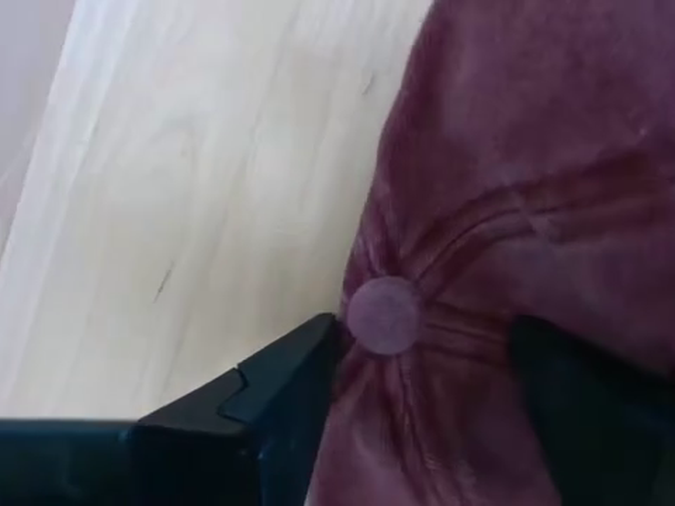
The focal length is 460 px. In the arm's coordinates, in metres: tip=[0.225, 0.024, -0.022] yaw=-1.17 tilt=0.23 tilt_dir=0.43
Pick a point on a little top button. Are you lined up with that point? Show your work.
Little top button: pixel (384, 315)
Spot straight below the gripper: (423, 337)
Offset right in the picture ~ -0.009 m
Offset up in the picture ~ 0.009 m
Picture right, in the arm's axes = (cos(yaw), sin(yaw)) = (cos(-1.17), sin(-1.17)) = (0.390, -0.921)
Picture up, in the arm's axes = (-sin(yaw), cos(yaw)) = (0.921, 0.390)
Move = offset right * picture right + offset up * picture up = -0.009 * (0.390, -0.921) + 0.009 * (0.921, 0.390) = (0.005, 0.012) m
Goal = tip + move = (0.225, 0.024) + (0.005, 0.012) = (0.230, 0.036) m
Length of the move = sqrt(0.005**2 + 0.012**2) = 0.013 m
Lined up (within 0.02 m)? 0.013 < 0.02, so yes
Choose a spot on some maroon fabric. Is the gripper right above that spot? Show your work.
Maroon fabric: pixel (596, 201)
Spot straight below the gripper: (423, 337)
Offset right in the picture ~ 0.032 m
Offset up in the picture ~ 0.033 m
Picture right, in the arm's axes = (cos(yaw), sin(yaw)) = (cos(-1.17), sin(-1.17)) = (0.390, -0.921)
Picture up, in the arm's axes = (-sin(yaw), cos(yaw)) = (0.921, 0.390)
Move = offset right * picture right + offset up * picture up = 0.032 * (0.390, -0.921) + 0.033 * (0.921, 0.390) = (0.043, -0.017) m
Goal = tip + move = (0.225, 0.024) + (0.043, -0.017) = (0.268, 0.007) m
Length of the move = sqrt(0.043**2 + (-0.017)**2) = 0.046 m
Lined up (within 0.02 m)? 0.046 >= 0.02, so no
